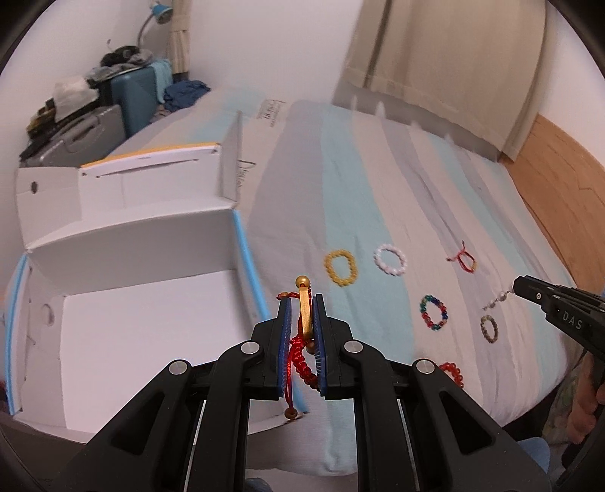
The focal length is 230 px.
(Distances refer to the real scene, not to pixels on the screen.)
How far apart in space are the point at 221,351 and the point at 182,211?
177mm

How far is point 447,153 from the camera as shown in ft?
3.163

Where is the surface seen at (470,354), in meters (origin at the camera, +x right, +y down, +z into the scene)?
(0.306, 0.189, 0.305)

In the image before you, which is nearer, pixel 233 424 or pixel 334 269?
pixel 233 424

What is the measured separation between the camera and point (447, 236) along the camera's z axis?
20.32 inches

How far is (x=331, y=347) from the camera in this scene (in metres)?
0.079

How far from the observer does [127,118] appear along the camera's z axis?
643 mm

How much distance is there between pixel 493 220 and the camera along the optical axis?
663 millimetres

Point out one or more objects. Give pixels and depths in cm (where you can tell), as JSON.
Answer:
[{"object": "red cord bracelet", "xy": [299, 356]}, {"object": "open white box", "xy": [125, 322], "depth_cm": 24.8}]

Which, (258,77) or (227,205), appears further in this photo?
(258,77)

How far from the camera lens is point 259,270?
355 mm

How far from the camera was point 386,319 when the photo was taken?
335 millimetres

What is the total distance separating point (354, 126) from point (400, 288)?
2.705 feet

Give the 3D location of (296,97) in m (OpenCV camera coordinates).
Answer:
(-0.025, -0.785, 1.027)

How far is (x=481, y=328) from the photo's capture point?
34.1cm

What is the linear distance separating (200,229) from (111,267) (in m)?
0.150

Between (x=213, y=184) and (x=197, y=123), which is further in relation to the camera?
(x=197, y=123)

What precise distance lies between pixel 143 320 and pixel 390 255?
1.432 feet
